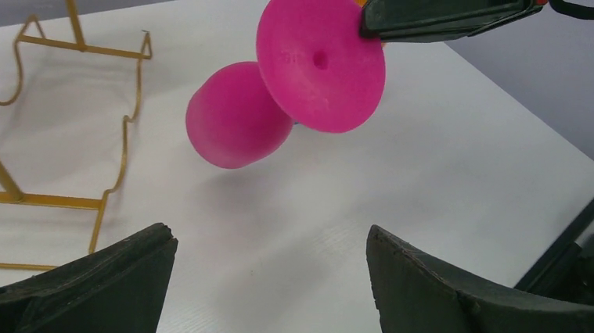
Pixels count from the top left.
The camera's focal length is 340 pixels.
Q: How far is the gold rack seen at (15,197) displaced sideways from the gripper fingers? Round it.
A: My estimate is 24 cm to the left.
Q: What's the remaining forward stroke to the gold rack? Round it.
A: Around 10 cm forward.
